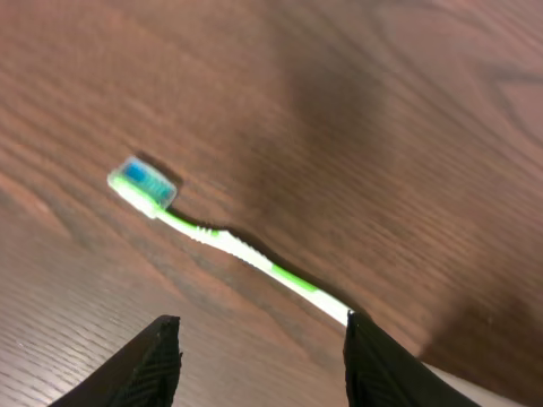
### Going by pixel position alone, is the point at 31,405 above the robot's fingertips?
no

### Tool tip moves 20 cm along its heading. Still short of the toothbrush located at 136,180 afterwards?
no

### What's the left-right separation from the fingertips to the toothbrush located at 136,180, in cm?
left by 7.0

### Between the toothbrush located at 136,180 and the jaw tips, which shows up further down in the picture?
the jaw tips

